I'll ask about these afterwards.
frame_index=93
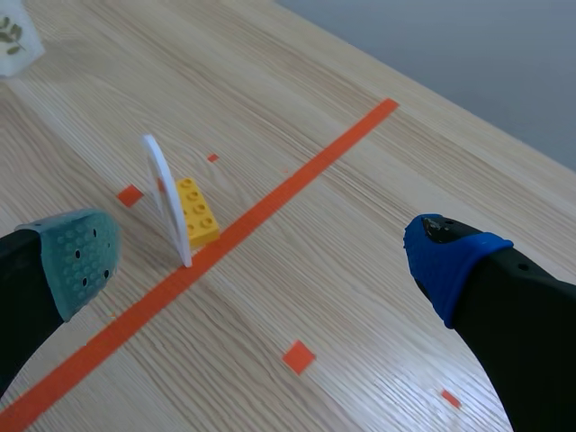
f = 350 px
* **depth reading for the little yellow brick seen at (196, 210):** 31.4 centimeters
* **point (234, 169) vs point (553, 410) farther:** point (234, 169)
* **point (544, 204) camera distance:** 38.7 centimeters
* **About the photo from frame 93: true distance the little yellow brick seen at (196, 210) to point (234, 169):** 7.3 centimeters
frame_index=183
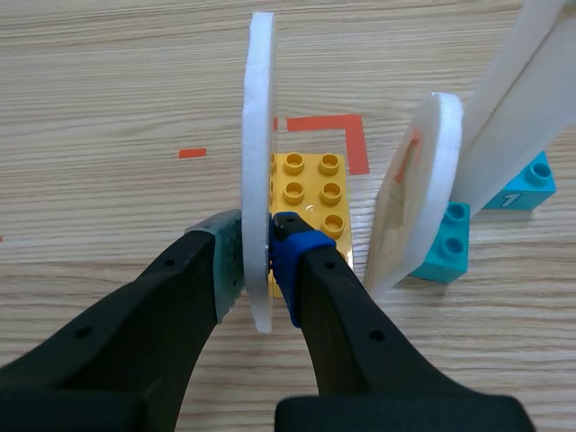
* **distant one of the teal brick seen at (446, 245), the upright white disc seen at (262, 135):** the teal brick
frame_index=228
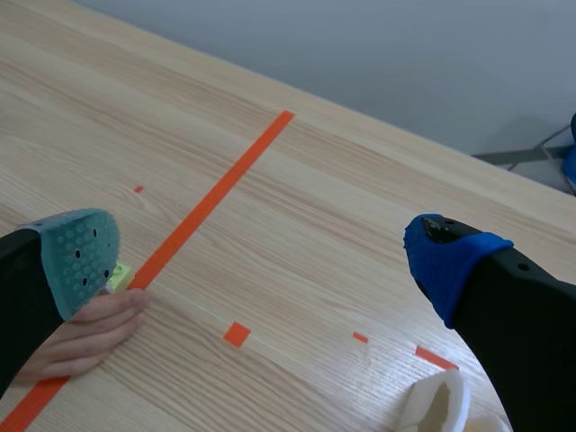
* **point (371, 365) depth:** 33.1 centimeters
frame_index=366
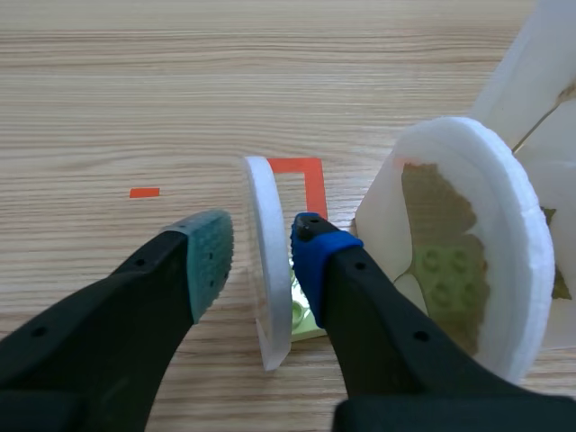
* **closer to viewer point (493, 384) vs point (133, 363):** point (493, 384)
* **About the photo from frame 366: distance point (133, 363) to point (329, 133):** 17.2 centimeters
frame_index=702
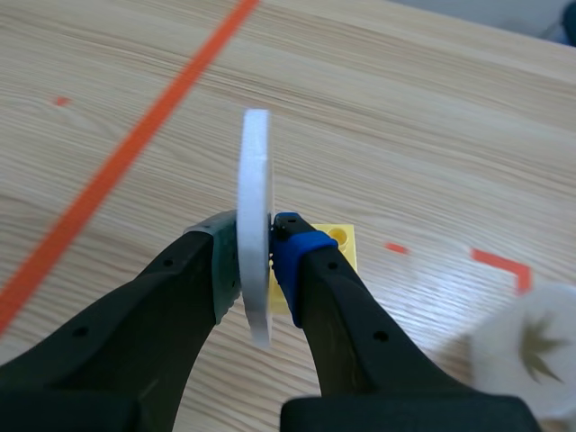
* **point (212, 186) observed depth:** 26.9 centimeters
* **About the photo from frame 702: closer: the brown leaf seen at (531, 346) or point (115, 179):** the brown leaf seen at (531, 346)
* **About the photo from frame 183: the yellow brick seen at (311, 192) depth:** 15.5 centimeters
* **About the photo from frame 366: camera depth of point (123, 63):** 23.2 centimeters
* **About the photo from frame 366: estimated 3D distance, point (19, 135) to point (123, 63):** 7.8 centimeters
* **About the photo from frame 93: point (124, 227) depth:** 31.5 centimeters
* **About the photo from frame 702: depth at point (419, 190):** 28.2 centimeters
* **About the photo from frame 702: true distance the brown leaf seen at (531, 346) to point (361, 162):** 17.5 centimeters
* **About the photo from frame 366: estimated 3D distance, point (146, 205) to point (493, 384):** 17.2 centimeters
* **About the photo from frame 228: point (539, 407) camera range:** 6.7 centimeters
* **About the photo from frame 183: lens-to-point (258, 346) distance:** 15.3 centimeters
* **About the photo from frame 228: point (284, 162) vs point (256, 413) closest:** point (256, 413)
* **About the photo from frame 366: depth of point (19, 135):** 20.0 centimeters
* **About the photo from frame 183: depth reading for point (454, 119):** 9.0 centimeters
